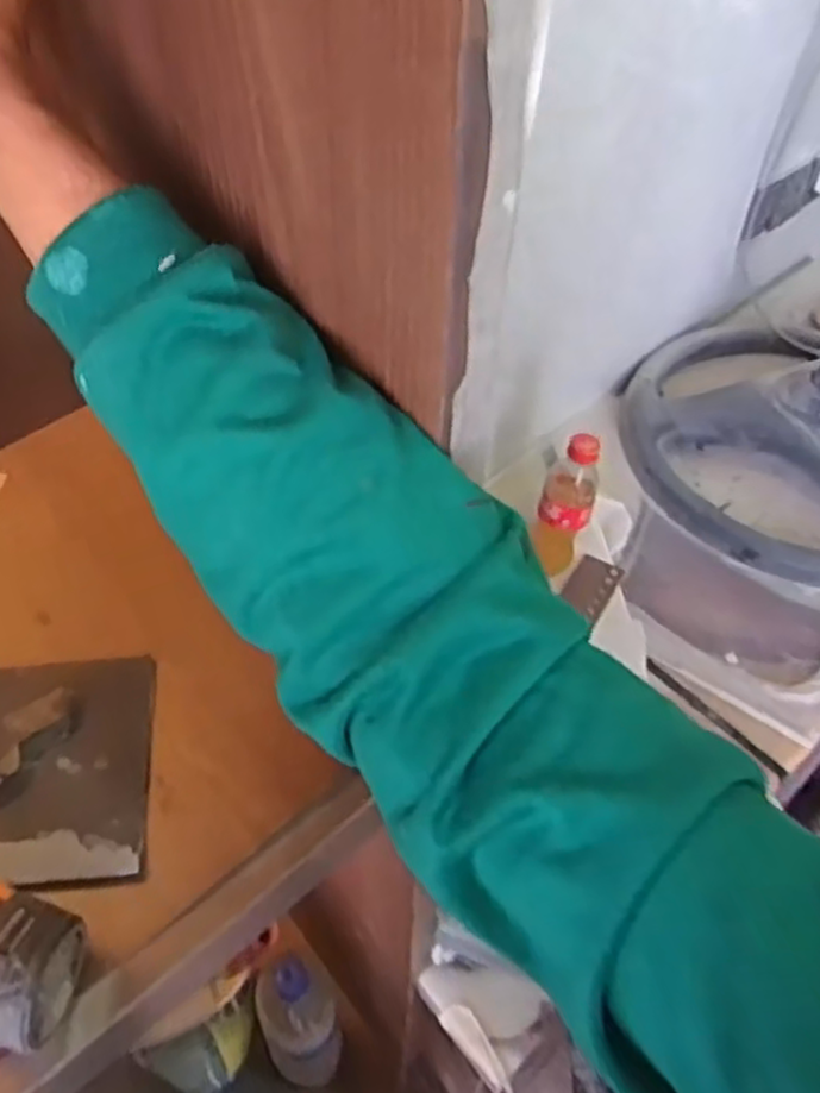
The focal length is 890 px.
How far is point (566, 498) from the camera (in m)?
0.893
